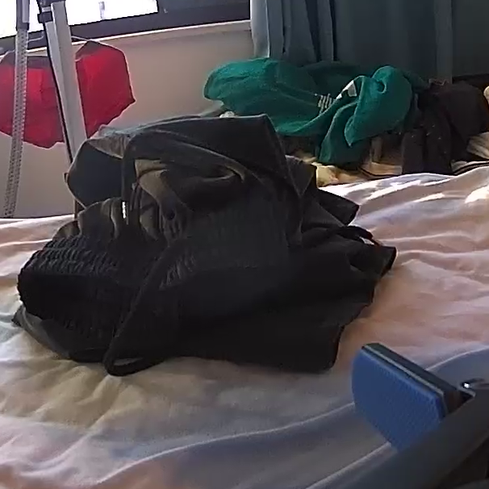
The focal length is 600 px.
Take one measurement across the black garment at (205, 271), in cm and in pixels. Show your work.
True span ~ 19.8 cm
Edges: (203, 119), (207, 357)
Span in the image = sqrt((207 - 203)**2 + (357 - 119)**2) = 238 px
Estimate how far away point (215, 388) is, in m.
0.416
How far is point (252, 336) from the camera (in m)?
0.443
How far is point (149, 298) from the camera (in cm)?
44.2
